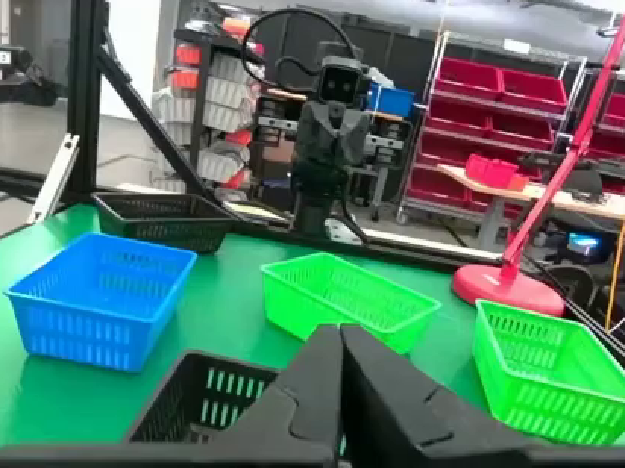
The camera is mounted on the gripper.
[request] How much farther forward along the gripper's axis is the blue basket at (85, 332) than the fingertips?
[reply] That'd be 0.221 m.
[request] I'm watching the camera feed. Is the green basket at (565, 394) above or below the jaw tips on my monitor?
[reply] In the frame, the green basket at (565, 394) is below the jaw tips.
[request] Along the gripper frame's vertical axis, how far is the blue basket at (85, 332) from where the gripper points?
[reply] In gripper coordinates, the vertical correction needed to align with the blue basket at (85, 332) is 0.119 m down.
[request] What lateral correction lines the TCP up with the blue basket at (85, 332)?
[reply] Approximately 0.159 m to the left.
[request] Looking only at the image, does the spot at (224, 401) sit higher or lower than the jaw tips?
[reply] The spot at (224, 401) is lower in the image.
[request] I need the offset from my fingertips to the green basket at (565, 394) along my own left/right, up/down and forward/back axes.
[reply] 0.199 m to the right, 0.172 m down and 0.219 m forward in the gripper frame.
